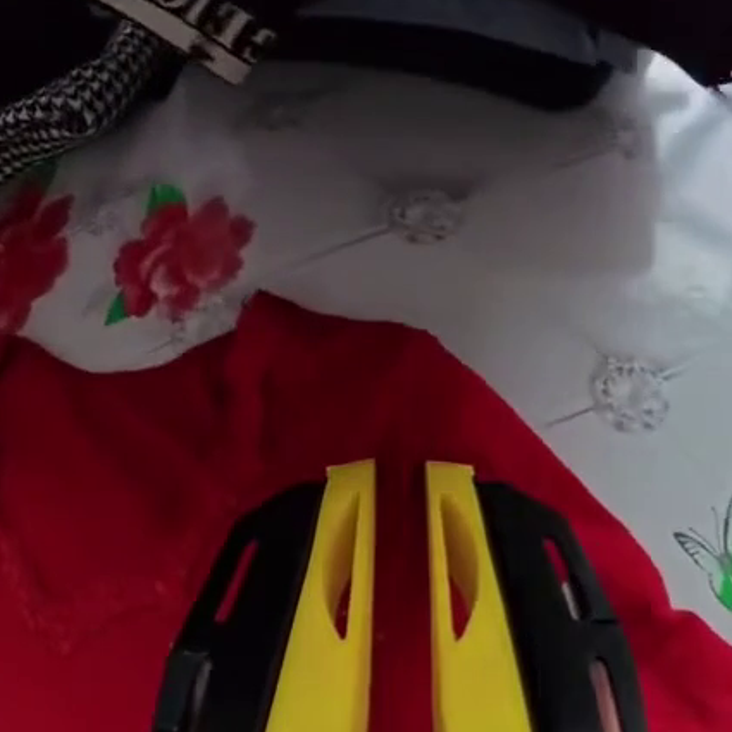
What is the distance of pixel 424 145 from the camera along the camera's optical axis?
8.94 inches

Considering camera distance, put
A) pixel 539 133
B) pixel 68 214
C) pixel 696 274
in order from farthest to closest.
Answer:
pixel 68 214
pixel 539 133
pixel 696 274

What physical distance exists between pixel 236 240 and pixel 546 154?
0.151 meters

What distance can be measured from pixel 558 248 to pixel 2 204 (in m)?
0.363

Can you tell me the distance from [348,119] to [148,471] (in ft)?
0.650

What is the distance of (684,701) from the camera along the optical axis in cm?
11.6

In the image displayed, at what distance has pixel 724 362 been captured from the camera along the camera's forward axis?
0.542 feet

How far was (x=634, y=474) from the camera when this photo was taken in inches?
6.18

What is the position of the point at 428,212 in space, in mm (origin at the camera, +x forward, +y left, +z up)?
(212, -27, 69)

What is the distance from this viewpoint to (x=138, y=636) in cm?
16.3

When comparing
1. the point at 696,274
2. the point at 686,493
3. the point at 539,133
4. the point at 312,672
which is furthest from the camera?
the point at 539,133

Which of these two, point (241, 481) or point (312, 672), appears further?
point (241, 481)

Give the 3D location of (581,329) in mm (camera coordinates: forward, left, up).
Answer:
(181, -84, 17)

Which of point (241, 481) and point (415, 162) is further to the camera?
point (415, 162)

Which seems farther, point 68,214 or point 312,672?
point 68,214

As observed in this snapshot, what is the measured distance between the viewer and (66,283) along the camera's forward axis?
24.5 cm

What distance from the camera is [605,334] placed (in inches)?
7.01

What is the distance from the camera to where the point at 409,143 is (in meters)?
0.229

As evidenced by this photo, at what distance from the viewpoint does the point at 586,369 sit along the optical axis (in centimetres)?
17.5

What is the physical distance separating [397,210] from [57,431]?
0.189 metres

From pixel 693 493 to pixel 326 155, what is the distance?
222mm

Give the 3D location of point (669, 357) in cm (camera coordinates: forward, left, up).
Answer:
(17.0, -11.9, 0.9)

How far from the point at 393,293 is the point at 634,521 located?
0.424 feet
